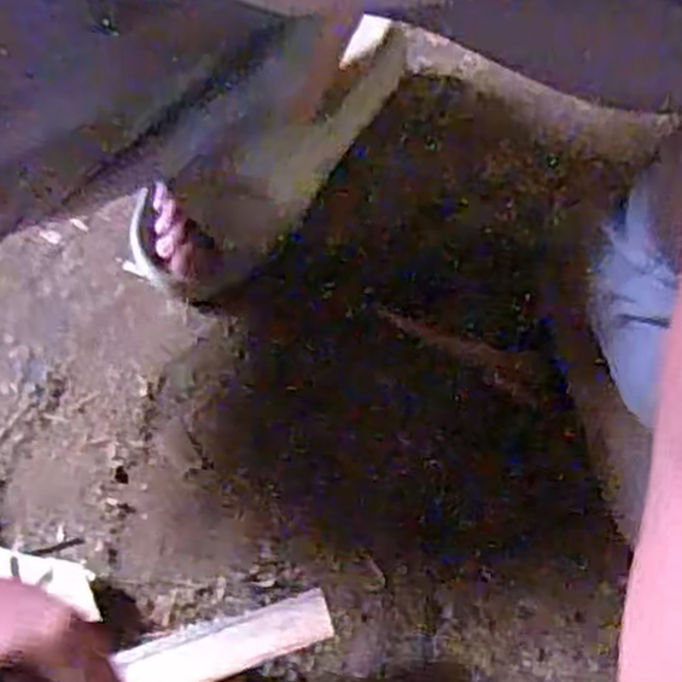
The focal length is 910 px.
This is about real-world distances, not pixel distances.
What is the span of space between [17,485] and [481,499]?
0.34 meters

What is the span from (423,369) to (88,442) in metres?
0.26

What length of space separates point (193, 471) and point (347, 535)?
12.5 centimetres

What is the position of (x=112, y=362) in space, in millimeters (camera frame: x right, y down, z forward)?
(-176, 20, 720)

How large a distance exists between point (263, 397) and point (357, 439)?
0.08 metres

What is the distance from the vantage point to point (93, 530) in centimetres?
64.4

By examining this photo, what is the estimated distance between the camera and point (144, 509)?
25.77 inches

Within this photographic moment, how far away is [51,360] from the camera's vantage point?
0.72m

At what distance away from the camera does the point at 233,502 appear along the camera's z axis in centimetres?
65.3

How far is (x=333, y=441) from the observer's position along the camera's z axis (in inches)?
26.05

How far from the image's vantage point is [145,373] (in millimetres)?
713

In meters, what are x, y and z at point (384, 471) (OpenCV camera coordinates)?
(0.031, 0.094, 0.645)

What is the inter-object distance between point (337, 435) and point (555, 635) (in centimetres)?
21.0

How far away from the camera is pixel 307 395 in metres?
0.68

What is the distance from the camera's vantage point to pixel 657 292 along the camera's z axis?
537 mm

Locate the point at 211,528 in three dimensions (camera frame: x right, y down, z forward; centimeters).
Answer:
(-9.2, 13.5, 64.2)

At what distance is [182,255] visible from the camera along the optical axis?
2.406 ft
